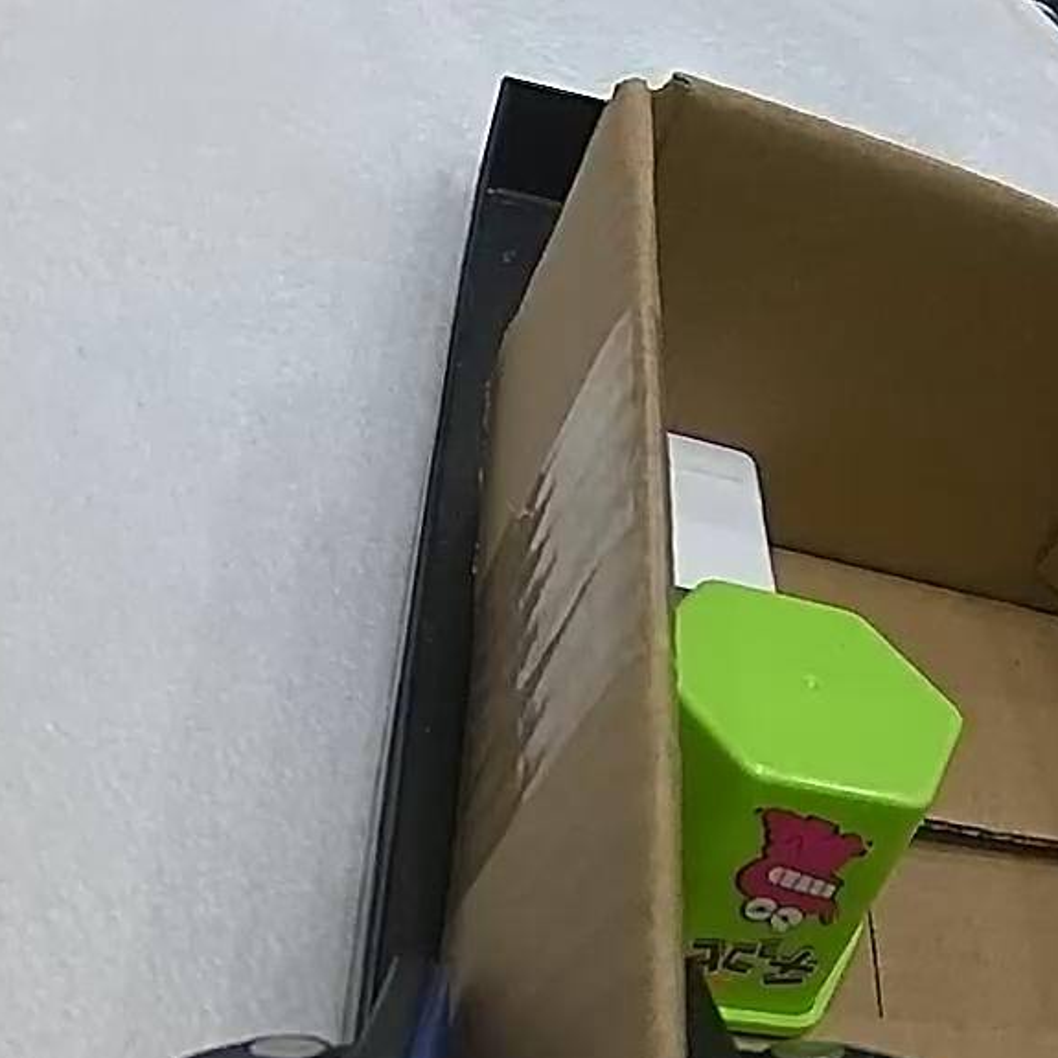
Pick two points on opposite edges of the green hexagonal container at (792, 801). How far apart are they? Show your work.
Real size: about 6.2 cm
Edge pixels: (813, 600), (829, 1003)
Size in pixels = sqrt((829 - 813)^2 + (1003 - 600)^2) = 403 px
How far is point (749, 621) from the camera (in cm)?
20.4
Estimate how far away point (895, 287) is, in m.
0.244
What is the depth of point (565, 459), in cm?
17.7
